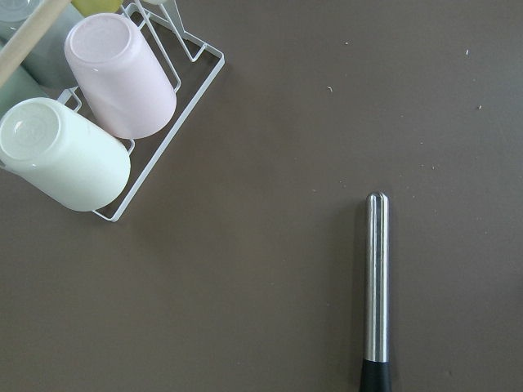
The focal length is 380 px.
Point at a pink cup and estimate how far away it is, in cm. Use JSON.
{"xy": [127, 90], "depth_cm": 29.3}
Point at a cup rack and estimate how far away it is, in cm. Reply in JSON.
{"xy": [169, 20], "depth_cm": 35.2}
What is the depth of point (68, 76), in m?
0.341
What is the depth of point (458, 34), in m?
0.465
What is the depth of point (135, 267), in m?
0.406
